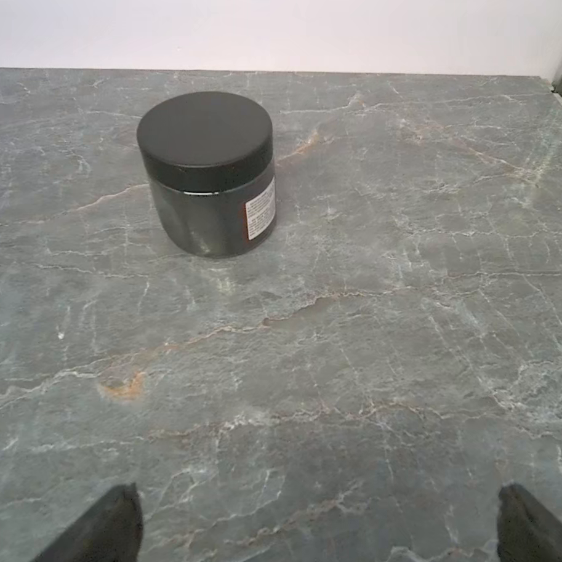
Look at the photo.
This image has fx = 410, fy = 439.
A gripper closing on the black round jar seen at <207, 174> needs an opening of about 2.5 inches.
